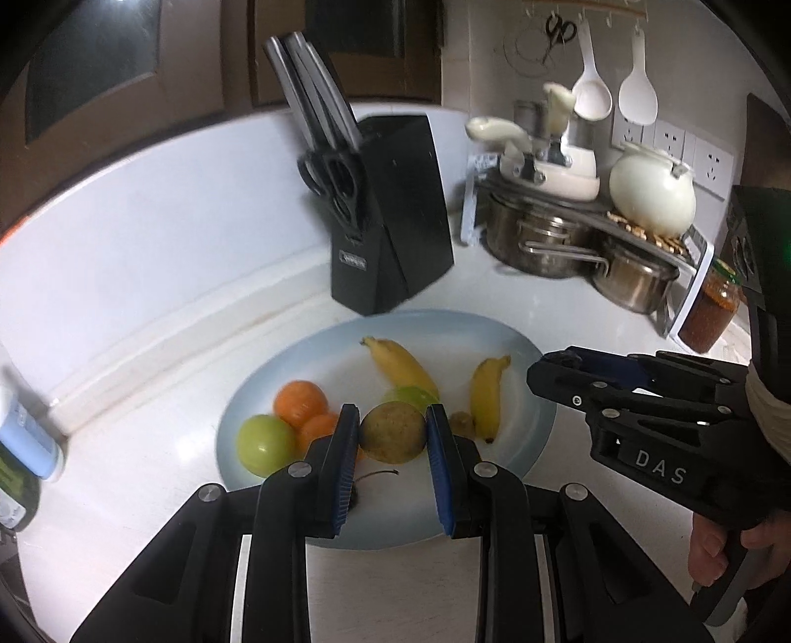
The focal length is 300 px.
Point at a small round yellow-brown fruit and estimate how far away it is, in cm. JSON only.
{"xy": [394, 429], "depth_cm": 10.8}
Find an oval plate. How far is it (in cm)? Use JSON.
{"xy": [394, 512], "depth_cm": 19.0}
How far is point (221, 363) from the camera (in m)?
0.313
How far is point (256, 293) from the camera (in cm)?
34.6
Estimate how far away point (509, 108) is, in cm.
43.7
